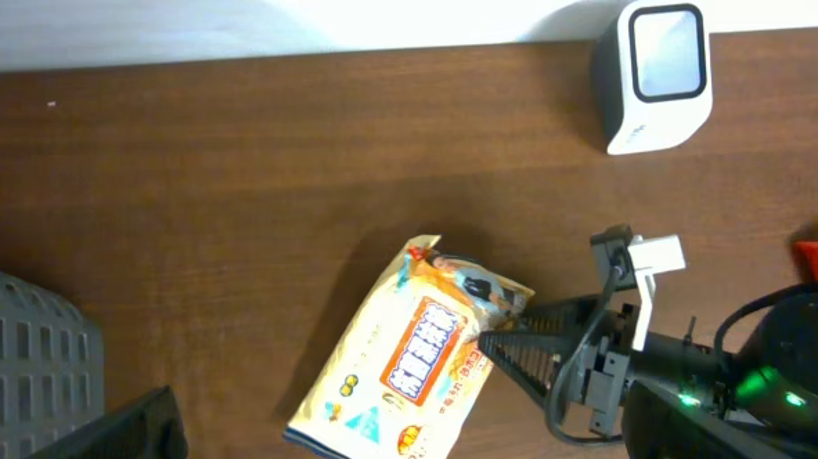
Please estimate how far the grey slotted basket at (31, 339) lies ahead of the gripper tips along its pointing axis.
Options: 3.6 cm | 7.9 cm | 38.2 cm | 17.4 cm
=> 17.4 cm
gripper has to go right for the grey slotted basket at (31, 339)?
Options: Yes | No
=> No
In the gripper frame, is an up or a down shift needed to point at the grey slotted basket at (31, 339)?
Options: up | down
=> down
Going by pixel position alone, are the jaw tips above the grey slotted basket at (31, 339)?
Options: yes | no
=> no
